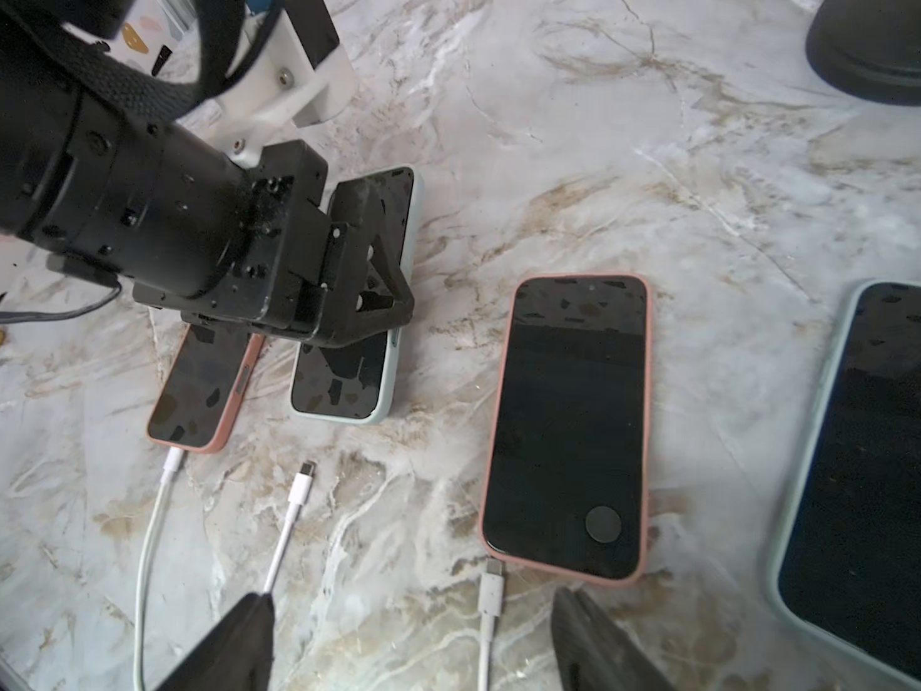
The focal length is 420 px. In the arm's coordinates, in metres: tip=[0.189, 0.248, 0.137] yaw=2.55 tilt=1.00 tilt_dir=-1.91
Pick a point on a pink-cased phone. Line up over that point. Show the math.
Pink-cased phone: at (566, 422)
Spot straight below the gripper: (514, 613)
Gap right in the image: about 0.035 m
Gap up in the image: about 0.079 m
Image right, in the arm's axes = (cos(yaw), sin(yaw)) = (cos(2.55), sin(2.55)) = (-0.830, 0.558)
Image up, in the arm's axes = (-sin(yaw), cos(yaw)) = (-0.558, -0.830)
Move = gap right * image right + gap up * image up = 0.035 * (-0.830, 0.558) + 0.079 * (-0.558, -0.830) = (-0.073, -0.046) m
Goal = tip + move = (0.189, 0.248) + (-0.073, -0.046) = (0.116, 0.202) m
Length of the move = sqrt((-0.073)^2 + (-0.046)^2) = 0.086 m
Lined up before the move (within 0.02 m)? 0.086 >= 0.02, so no
